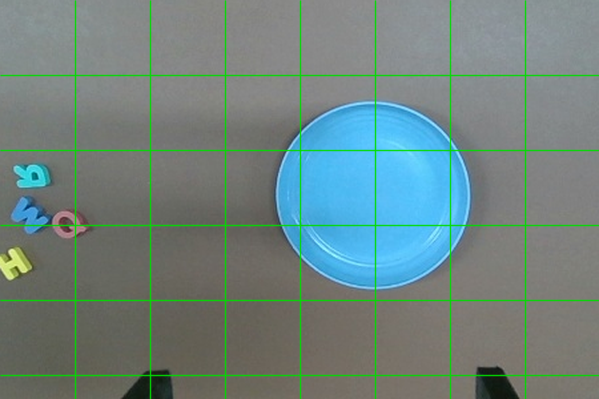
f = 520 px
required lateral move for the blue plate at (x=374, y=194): right
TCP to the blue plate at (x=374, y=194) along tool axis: 15.1 inches
